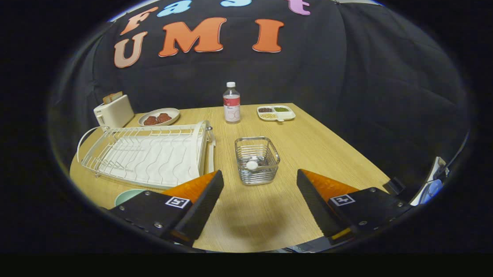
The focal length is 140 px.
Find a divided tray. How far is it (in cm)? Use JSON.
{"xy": [276, 112], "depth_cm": 60.6}
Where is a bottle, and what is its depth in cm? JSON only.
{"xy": [231, 102], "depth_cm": 48.3}
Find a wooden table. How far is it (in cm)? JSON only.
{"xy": [343, 153], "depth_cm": 36.0}
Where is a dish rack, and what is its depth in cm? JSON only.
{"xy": [145, 153], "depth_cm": 32.9}
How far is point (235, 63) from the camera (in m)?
0.663
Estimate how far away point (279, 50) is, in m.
0.655
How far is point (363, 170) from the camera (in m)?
0.283
